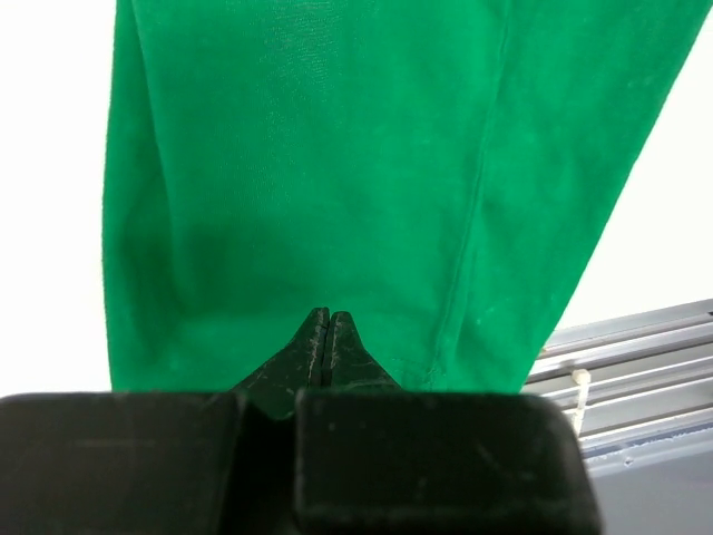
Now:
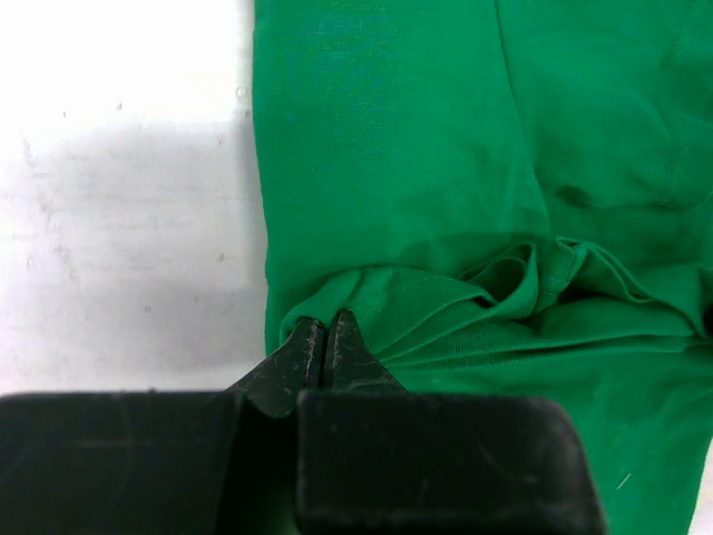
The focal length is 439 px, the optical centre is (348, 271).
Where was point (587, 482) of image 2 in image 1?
on the gripper
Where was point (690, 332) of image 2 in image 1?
out of view
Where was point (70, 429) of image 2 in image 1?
on the gripper
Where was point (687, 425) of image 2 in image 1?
out of view
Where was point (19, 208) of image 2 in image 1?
out of view
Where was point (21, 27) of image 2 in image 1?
out of view
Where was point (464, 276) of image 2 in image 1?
out of view
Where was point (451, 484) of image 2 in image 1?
on the gripper
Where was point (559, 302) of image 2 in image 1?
out of view
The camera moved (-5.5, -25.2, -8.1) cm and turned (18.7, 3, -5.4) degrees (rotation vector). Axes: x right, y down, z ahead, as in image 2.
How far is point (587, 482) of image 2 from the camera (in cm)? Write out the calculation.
In image 1: it moves with the camera, so can't triangulate
Depth ≈ 3.1 cm
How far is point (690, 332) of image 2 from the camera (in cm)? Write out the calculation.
In image 1: out of view, so can't triangulate
Depth ≈ 17.3 cm
